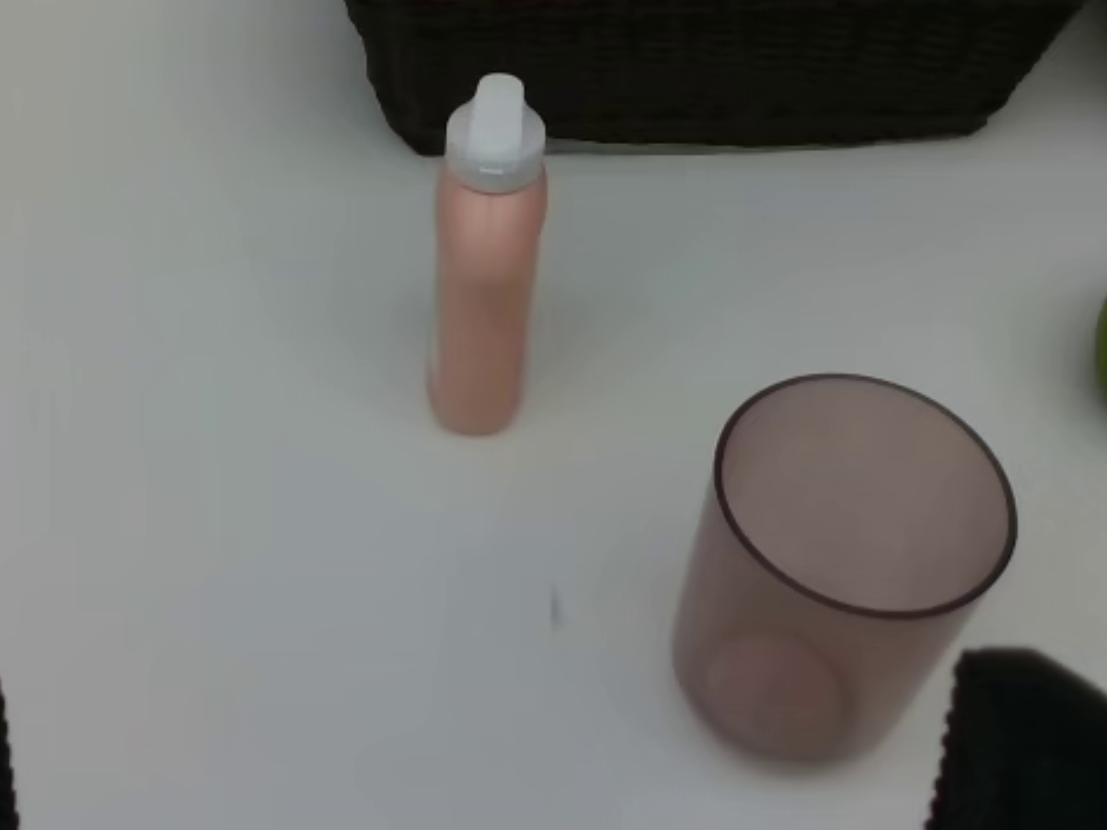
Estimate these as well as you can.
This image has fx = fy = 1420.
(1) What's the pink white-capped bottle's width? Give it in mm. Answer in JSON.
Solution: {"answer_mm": 30}
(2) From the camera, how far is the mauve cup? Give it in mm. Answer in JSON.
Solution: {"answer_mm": 401}
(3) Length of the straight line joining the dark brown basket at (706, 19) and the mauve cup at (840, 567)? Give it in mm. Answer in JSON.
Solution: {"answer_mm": 202}
